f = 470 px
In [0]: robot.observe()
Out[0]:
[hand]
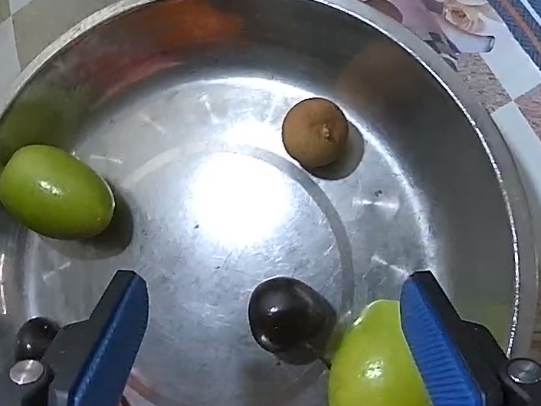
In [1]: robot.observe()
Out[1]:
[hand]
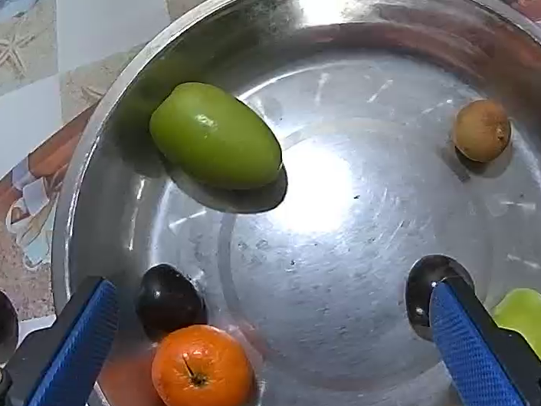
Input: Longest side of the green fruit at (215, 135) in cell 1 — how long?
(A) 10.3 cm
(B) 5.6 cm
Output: (B) 5.6 cm
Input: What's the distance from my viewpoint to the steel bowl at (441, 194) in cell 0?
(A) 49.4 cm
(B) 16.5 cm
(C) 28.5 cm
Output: (B) 16.5 cm
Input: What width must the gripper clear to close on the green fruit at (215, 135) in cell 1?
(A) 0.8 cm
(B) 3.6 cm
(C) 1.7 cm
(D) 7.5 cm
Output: (B) 3.6 cm
